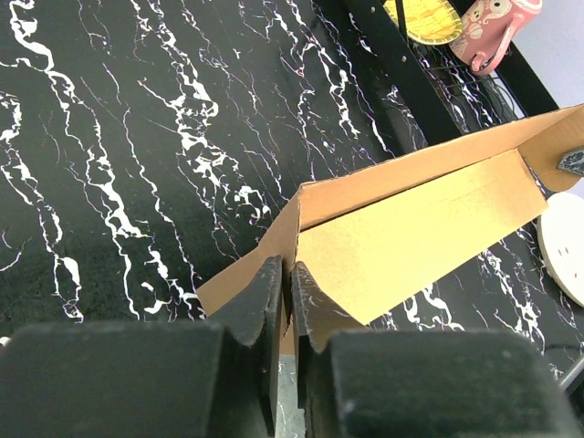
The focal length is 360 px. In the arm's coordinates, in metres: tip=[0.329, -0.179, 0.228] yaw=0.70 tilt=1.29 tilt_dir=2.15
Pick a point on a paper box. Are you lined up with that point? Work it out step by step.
Paper box: at (378, 232)
Where the gripper would land if lowered vertically: (203, 324)
Offset right in the image ≈ 0.071 m
Offset up in the image ≈ 0.038 m
Image right, in the arm's axes = (cos(yaw), sin(yaw)) = (cos(0.70), sin(0.70)) = (0.765, 0.644)
Image up, in the arm's axes = (-sin(yaw), cos(yaw)) = (-0.644, 0.765)
Move = offset right × image right + offset up × image up = 0.071 × (0.765, 0.644) + 0.038 × (-0.644, 0.765) = (0.030, 0.075) m
Target = tip + move = (0.329, -0.179) + (0.030, 0.075) = (0.359, -0.104) m
Distance to move = √(0.030² + 0.075²) = 0.081 m
Lined up (within 0.02 m)? 0.081 ≥ 0.02, so no
